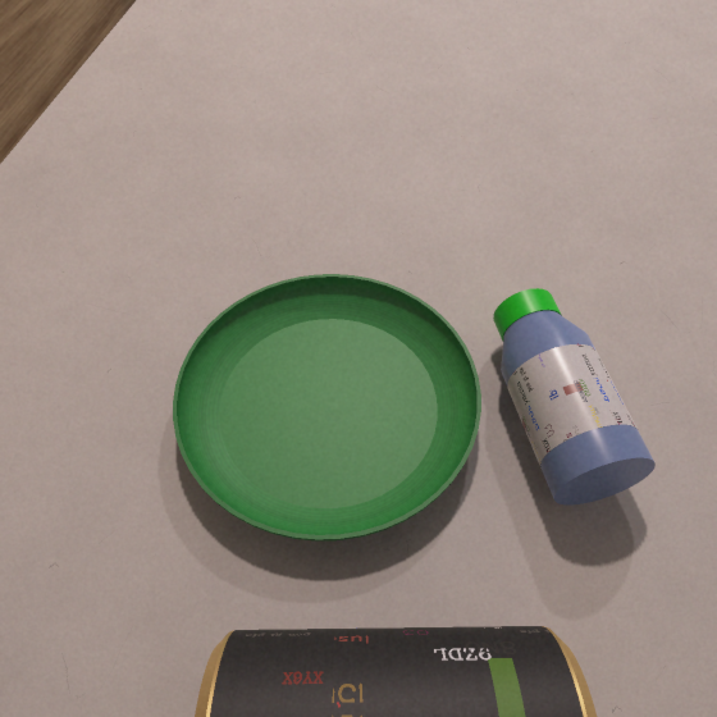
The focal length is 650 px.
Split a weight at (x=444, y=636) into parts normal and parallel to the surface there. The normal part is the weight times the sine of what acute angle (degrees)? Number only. 32
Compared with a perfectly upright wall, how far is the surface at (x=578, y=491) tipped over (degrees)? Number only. 0
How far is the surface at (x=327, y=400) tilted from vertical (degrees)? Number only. 90
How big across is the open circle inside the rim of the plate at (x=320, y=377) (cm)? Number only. 13.6
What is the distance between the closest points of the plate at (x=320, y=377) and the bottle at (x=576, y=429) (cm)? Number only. 1.1
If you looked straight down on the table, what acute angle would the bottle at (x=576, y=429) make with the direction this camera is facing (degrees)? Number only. 13
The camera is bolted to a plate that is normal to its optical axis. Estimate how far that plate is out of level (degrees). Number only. 34
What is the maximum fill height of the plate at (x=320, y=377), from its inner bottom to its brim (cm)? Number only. 1.4
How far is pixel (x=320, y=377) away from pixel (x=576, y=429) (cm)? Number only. 12.2
